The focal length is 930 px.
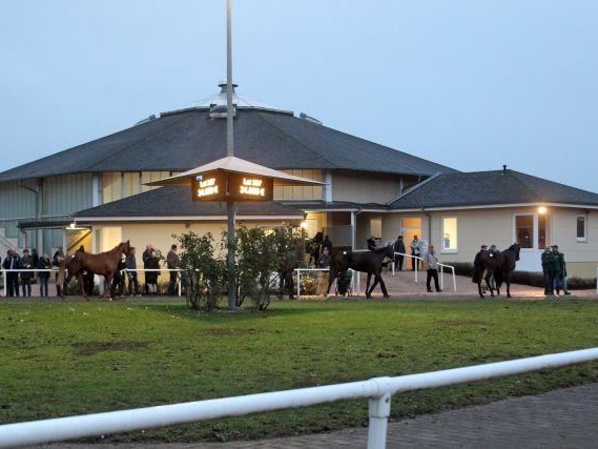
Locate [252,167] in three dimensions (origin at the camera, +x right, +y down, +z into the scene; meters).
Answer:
(-1.16, -1.42, 23.33)

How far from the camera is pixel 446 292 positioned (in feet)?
111

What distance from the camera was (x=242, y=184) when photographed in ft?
75.8

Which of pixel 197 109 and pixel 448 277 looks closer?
pixel 448 277

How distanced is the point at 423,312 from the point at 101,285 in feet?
59.8

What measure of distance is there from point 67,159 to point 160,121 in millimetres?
6938

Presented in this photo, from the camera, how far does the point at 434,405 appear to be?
964 cm

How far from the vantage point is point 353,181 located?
51844 mm

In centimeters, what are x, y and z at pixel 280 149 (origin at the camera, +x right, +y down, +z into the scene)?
(-107, -421, 5259)

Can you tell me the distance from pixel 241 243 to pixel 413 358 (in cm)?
1029

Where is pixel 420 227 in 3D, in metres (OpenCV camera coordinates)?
(6.44, 0.17, 49.31)

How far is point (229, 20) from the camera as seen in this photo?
24796 millimetres

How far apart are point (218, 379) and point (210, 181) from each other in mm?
12357

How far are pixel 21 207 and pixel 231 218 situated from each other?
37.8m

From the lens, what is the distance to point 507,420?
8.71 meters

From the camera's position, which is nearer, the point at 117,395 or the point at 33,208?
the point at 117,395

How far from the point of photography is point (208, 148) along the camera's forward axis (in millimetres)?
52547

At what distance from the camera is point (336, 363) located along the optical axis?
12.6 metres

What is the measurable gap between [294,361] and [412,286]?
25.1 m

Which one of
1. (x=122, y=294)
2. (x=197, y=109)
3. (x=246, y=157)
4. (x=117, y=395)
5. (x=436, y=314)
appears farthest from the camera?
(x=197, y=109)

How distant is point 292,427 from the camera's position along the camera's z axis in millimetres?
8547

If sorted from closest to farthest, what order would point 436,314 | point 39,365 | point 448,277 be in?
point 39,365
point 436,314
point 448,277

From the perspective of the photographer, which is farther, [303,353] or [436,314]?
[436,314]
